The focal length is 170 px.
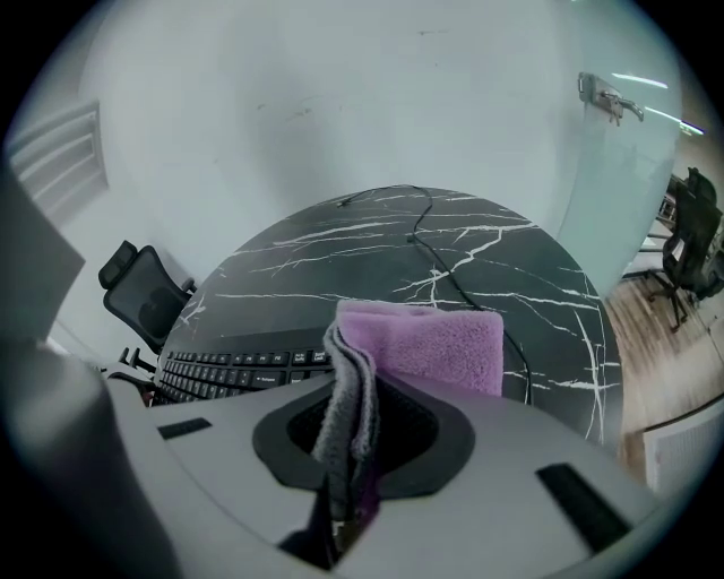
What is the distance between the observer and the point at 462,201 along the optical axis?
31.2 centimetres

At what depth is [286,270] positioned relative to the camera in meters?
0.286

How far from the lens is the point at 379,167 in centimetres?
43.3

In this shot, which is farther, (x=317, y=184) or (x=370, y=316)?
(x=317, y=184)

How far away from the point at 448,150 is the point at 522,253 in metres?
0.380

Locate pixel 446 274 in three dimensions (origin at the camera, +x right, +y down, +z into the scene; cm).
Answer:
(9.4, -1.7, 19.2)

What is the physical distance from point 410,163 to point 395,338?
50.1 cm

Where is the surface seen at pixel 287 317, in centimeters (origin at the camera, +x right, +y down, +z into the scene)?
(-10.2, 3.7, 20.8)

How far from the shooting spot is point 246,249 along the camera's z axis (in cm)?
43.4

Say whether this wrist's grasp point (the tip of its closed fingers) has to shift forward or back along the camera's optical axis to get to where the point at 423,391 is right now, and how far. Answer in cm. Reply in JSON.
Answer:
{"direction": "back", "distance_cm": 3.3}

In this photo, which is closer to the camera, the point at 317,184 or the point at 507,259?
the point at 507,259

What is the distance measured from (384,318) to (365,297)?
0.076 m

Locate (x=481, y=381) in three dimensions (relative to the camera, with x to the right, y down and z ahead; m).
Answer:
(0.077, 0.063, 0.094)

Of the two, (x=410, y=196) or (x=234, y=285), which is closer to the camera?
(x=234, y=285)

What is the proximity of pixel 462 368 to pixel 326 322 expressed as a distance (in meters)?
0.141

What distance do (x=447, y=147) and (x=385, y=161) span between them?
178mm

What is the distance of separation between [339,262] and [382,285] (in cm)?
9.0

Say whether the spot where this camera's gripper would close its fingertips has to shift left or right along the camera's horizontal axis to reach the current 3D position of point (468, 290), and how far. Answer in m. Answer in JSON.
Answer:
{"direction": "right", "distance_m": 0.117}

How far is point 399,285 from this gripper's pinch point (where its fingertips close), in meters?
0.117

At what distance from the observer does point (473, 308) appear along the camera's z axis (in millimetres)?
153

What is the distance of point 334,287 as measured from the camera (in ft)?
0.733

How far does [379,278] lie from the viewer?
0.700ft

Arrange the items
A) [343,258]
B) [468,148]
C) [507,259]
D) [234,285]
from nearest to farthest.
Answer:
[507,259]
[343,258]
[234,285]
[468,148]

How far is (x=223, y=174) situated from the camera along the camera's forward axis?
0.453m

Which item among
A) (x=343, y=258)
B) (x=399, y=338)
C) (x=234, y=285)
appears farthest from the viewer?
(x=234, y=285)

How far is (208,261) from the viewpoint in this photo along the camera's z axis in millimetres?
812

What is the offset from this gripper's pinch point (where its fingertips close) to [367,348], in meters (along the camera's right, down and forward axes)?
(0.007, -0.012, 0.007)
